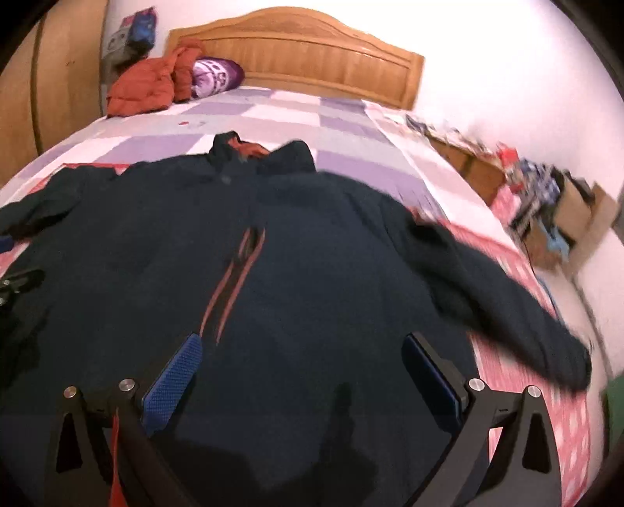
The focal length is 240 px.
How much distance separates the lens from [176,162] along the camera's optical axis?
397 mm

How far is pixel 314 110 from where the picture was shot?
1.115 metres

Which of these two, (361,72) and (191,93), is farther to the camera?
(361,72)

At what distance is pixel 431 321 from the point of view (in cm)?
23.4

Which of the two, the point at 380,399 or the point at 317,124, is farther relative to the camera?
the point at 317,124

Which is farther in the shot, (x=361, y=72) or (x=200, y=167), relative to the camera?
(x=361, y=72)

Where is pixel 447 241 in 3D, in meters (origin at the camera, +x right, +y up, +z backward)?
(0.184, 0.028, -0.282)

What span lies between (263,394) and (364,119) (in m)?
1.415

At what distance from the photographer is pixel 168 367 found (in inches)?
2.88

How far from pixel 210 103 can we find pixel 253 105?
250mm

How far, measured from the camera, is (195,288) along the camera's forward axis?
0.213m

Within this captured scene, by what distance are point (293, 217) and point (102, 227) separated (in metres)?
0.281

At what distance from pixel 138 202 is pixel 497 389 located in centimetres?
56.4

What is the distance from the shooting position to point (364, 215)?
350 mm

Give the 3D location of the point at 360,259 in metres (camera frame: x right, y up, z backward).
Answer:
(0.061, 0.005, -0.279)

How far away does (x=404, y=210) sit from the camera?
0.378 m

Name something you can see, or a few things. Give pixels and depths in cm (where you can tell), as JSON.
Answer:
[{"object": "wardrobe", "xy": [51, 78]}, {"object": "wooden headboard", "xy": [312, 51]}, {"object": "cluttered low cabinet", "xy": [483, 177], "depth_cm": 152.2}]

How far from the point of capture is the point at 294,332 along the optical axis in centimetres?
20.1
